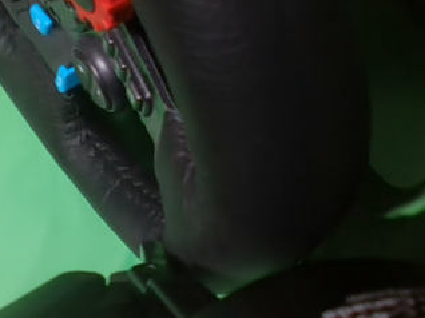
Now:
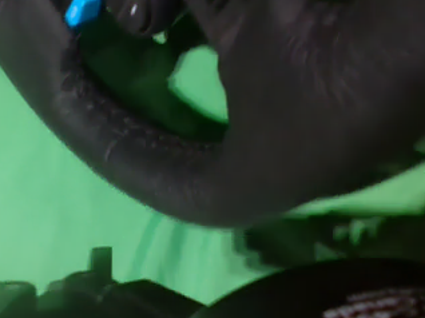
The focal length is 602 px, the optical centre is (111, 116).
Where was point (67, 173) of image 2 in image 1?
[60, 177]
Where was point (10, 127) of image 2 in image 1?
[3, 129]
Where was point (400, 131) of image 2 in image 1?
moved
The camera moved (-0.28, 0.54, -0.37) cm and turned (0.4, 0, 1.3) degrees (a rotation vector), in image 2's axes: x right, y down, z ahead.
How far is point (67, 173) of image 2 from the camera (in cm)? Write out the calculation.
Same point in image 1: (60, 177)
Lens distortion: small
Corrected for the turn = (60, 177) rotated by (-0.4, 0, -1.3) degrees = (61, 182)
Parallax in y = 182 - 173 = 9 px, too small to triangulate
Depth by eye ~ 36.4 cm
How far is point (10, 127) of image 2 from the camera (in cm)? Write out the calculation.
Same point in image 1: (3, 129)
Lens distortion: small
Corrected for the turn = (3, 129) rotated by (-0.4, 0, -1.3) degrees = (3, 136)
Parallax in y = 136 - 127 = 9 px, too small to triangulate
Depth by eye ~ 38.4 cm
